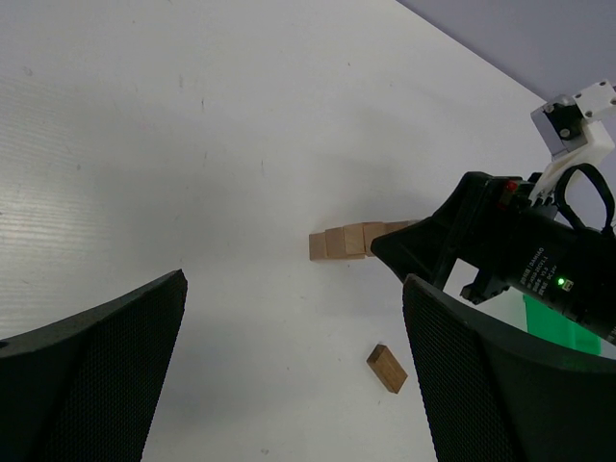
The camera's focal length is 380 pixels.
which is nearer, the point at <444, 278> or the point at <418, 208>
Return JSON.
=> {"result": "point at <444, 278>"}
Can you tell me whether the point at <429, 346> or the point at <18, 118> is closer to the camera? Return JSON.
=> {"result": "point at <429, 346>"}
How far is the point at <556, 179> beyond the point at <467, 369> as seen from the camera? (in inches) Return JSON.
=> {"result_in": 6.8}
